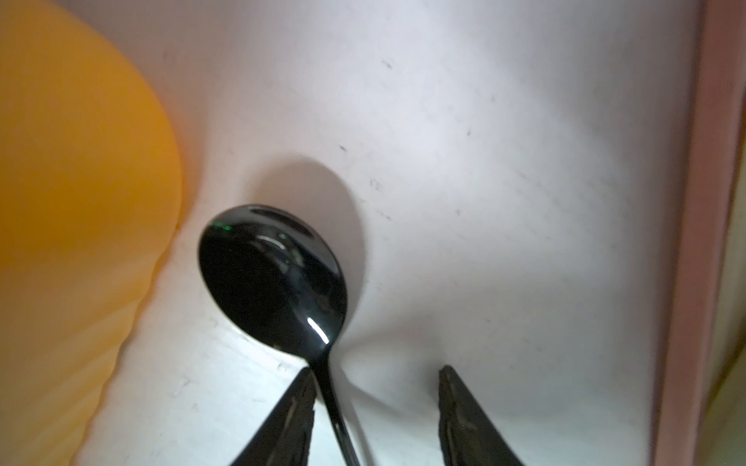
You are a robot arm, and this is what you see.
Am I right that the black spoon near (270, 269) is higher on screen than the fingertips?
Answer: Yes
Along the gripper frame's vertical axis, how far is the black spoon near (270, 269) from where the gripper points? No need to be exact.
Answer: Up: 5 cm
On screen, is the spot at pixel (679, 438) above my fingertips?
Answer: No
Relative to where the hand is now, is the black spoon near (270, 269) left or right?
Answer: Left
